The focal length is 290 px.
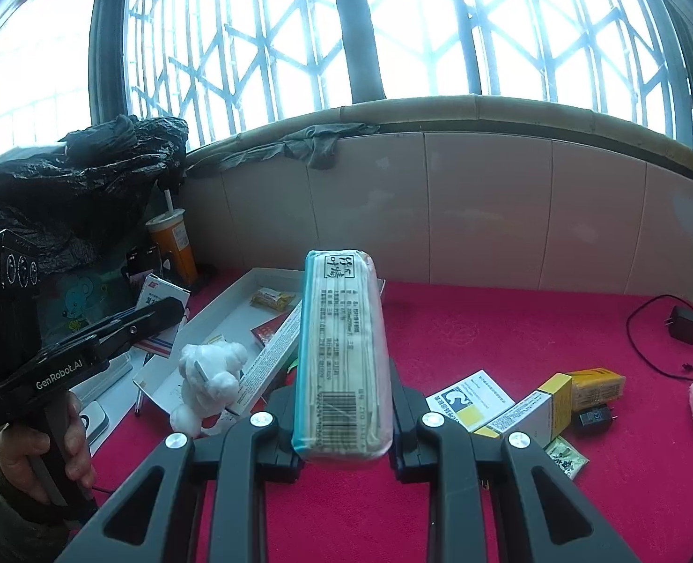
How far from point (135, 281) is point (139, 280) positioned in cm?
1.0

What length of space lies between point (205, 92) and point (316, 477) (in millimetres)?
972

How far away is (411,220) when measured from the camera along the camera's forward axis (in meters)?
0.447

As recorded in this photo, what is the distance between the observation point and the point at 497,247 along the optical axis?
416 mm

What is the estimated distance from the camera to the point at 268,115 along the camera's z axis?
645mm

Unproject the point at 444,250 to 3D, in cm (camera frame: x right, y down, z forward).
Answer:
(15.9, -5.1, 45.3)

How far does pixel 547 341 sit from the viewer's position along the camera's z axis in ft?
1.031

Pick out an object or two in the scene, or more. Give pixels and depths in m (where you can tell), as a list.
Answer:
- green sachet (566, 457): 0.167 m
- orange pack (595, 386)
- black plug (594, 415)
- white plush (210, 377): 0.215 m
- teal tissue pack (341, 351): 0.083 m
- white-blue box (472, 399): 0.217 m

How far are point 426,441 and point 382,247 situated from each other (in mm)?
430

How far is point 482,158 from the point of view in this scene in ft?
1.187

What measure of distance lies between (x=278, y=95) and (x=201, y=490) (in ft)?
2.597

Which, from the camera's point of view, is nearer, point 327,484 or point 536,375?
point 327,484

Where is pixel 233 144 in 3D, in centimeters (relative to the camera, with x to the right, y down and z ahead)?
(-22.2, -27.3, 49.5)

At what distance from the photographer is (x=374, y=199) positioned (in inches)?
17.79

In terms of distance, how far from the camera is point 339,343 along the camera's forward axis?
85 millimetres

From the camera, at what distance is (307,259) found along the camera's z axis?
0.109 meters

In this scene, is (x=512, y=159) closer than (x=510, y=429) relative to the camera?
No
